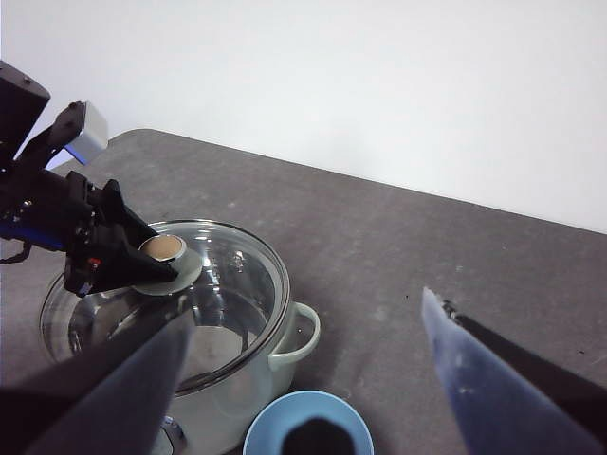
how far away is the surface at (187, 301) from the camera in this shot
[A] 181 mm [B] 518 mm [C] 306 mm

B

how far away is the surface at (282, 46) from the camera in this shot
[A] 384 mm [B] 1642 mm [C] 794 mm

C

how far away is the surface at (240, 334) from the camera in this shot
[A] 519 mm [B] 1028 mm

A

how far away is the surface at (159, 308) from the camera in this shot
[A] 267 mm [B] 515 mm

B

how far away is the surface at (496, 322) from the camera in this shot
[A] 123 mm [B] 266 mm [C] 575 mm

C

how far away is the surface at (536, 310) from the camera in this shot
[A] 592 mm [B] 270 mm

A

